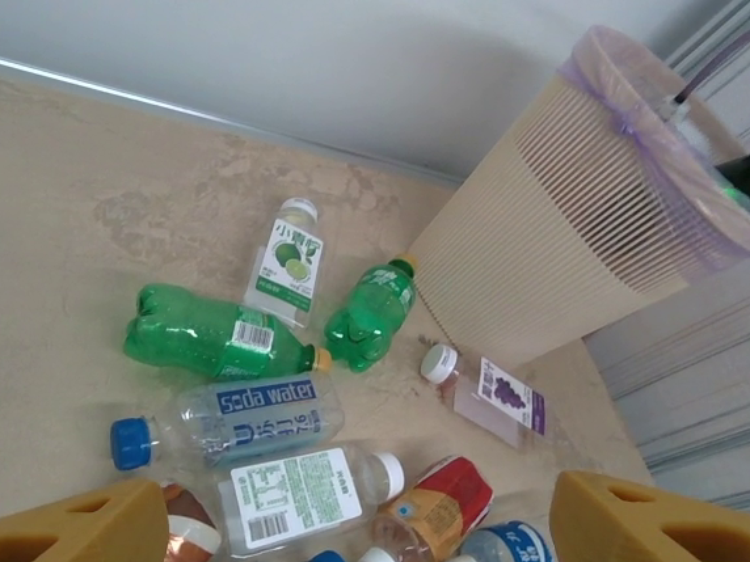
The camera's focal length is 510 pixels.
Q: Distance from the jaw tips to the bin seen at column 565, row 249 along the approach axis in m? Leave out the unit.
A: 0.376
Q: Tell me whether the bin seen at column 565, row 249 is left or right of the end effector.
A: right
